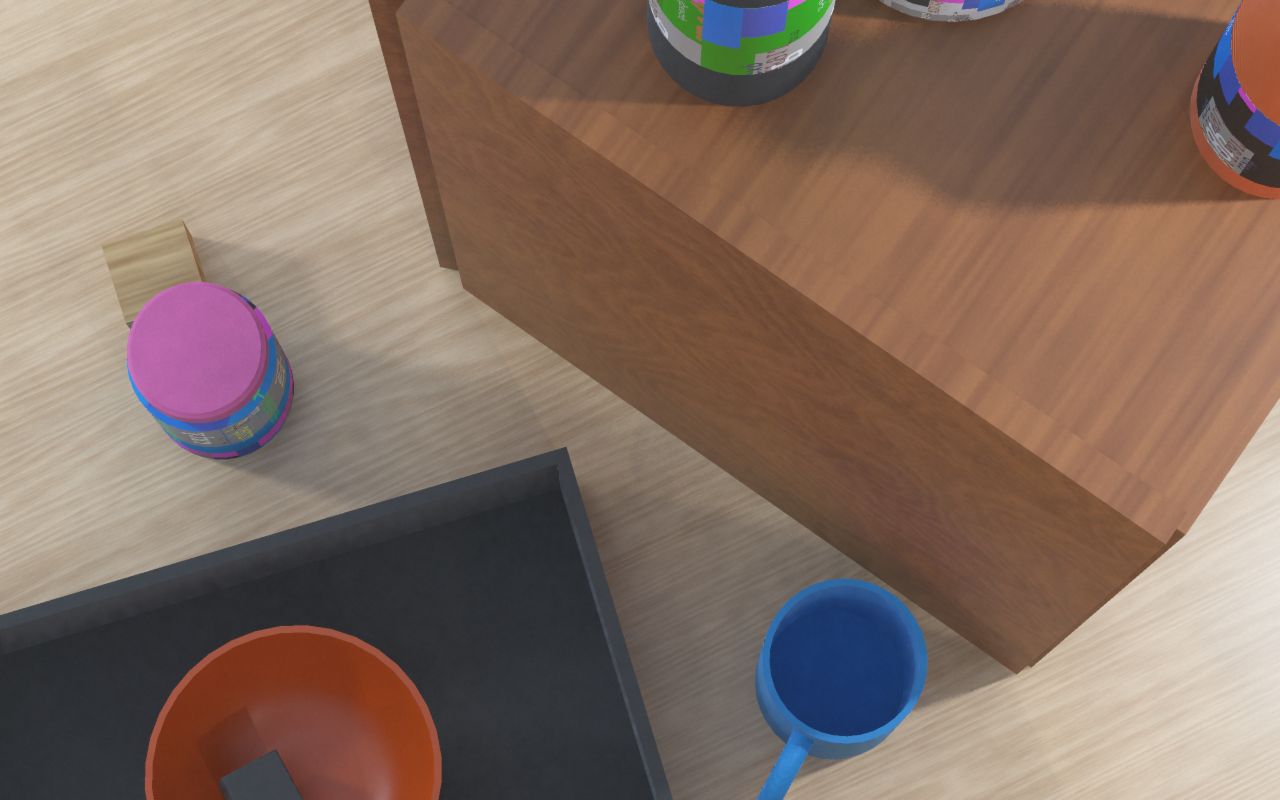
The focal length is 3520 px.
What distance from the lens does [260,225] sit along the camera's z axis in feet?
5.242

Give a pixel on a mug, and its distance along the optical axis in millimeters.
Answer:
(837,674), 1559 millimeters

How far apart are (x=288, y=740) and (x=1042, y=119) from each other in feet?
1.740

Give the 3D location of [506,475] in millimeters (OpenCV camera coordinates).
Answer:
(-57, 32, 1503)

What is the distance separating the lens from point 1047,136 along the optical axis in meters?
1.145

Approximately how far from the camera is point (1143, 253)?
1.138 m

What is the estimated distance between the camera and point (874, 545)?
149.6 centimetres

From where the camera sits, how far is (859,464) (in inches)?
52.99

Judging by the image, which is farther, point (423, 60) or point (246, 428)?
point (246, 428)

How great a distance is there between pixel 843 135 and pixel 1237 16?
5.67 inches

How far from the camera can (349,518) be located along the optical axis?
149.9 centimetres

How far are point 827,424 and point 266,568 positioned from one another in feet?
1.101

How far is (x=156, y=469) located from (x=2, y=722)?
0.131m

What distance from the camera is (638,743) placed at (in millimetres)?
1531

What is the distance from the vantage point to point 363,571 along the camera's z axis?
1.568 metres

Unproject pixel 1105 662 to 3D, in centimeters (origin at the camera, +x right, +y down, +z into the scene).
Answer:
(20.7, 11.7, 156.4)

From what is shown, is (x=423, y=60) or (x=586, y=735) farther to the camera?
(x=586, y=735)
